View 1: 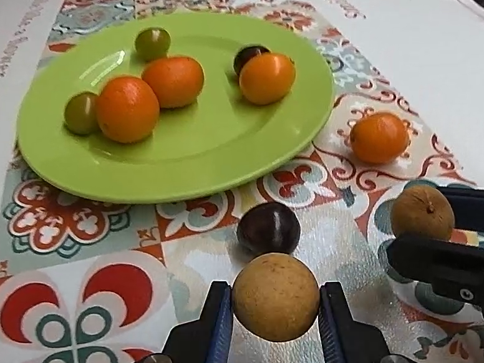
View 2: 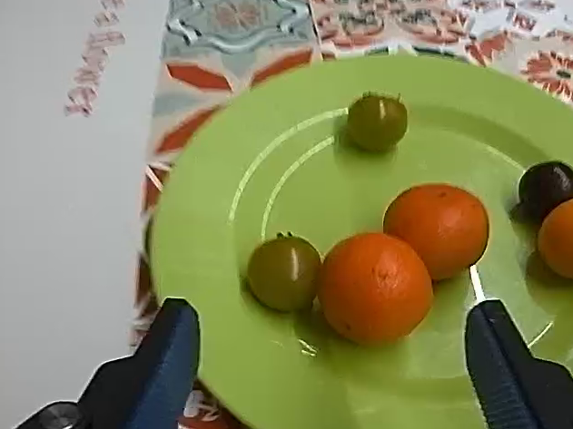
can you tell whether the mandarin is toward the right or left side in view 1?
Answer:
left
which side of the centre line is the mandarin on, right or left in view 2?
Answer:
right
